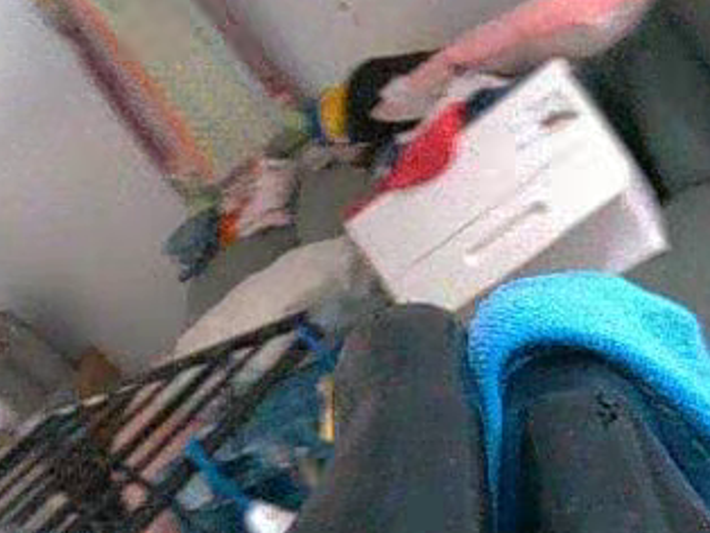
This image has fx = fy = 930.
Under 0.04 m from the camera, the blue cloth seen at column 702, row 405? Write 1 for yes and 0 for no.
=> 0
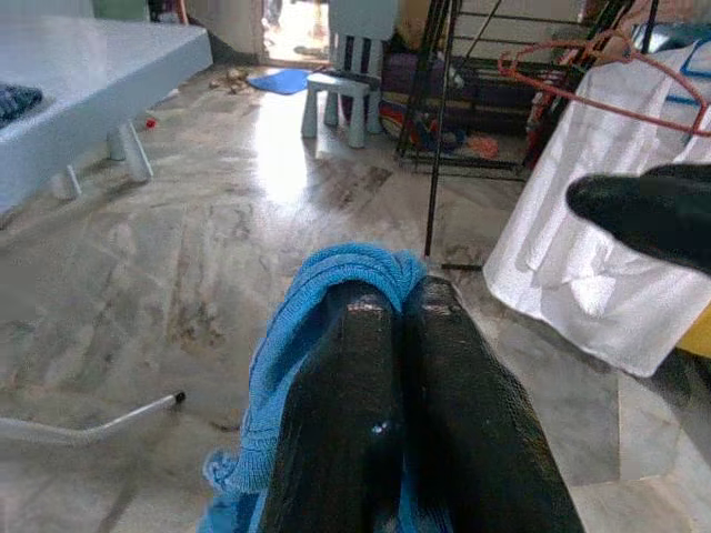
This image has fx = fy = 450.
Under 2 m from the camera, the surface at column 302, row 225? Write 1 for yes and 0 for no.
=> 1
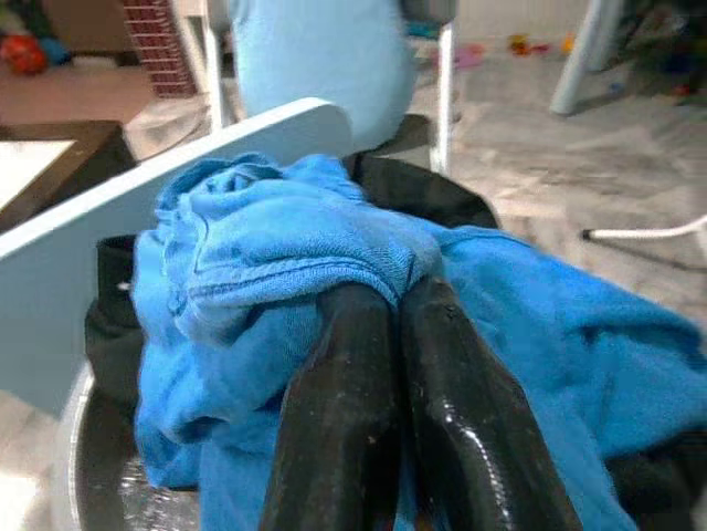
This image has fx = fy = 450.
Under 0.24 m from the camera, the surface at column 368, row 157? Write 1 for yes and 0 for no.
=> 0
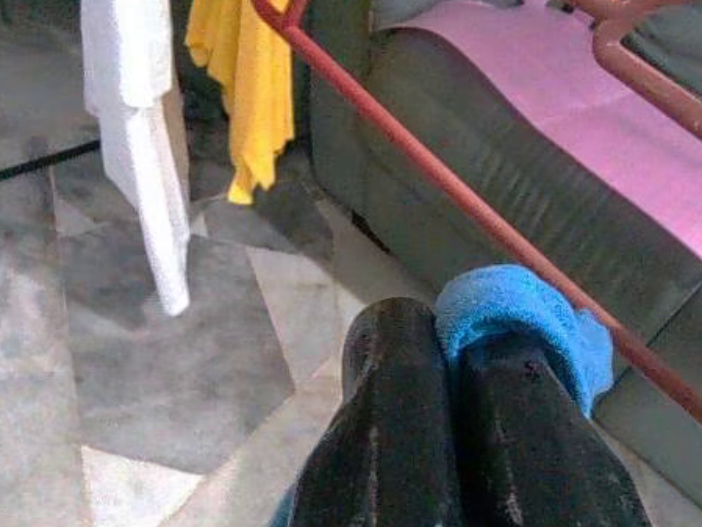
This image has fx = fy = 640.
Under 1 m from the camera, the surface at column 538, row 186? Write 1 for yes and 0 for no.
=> 1
